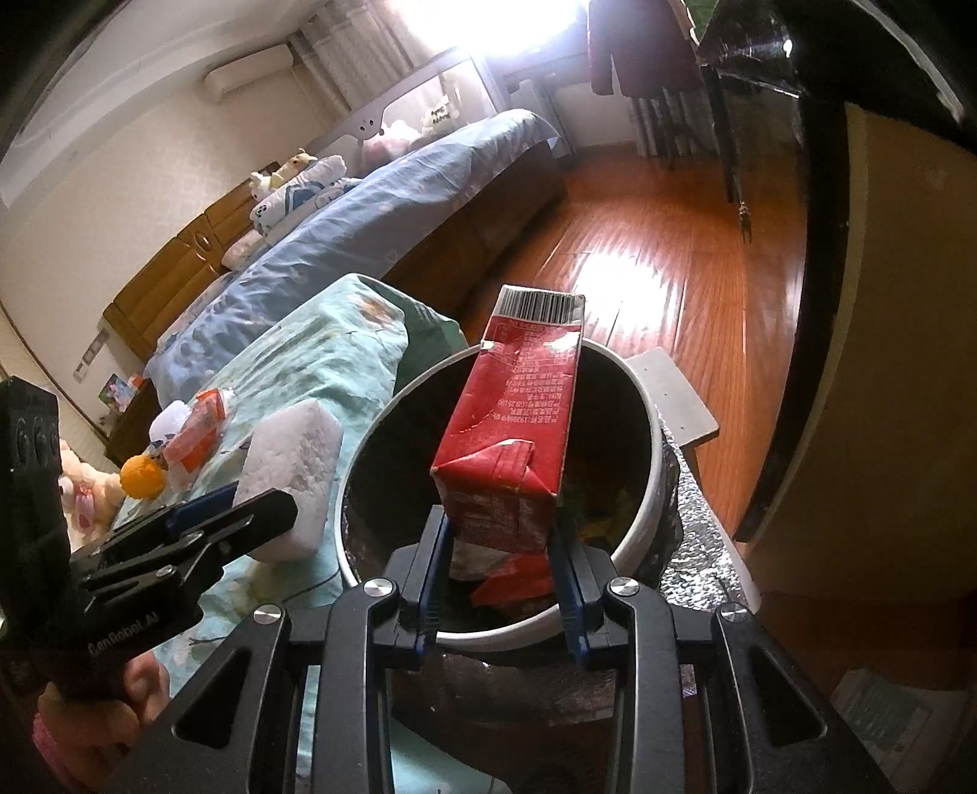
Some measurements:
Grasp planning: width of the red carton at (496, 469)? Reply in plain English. A gripper closing on the red carton at (496, 469) needs an opening of about 1.2 in.
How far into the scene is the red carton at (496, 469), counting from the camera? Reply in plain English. The distance from the camera to the red carton at (496, 469) comes out to 3.4 in.
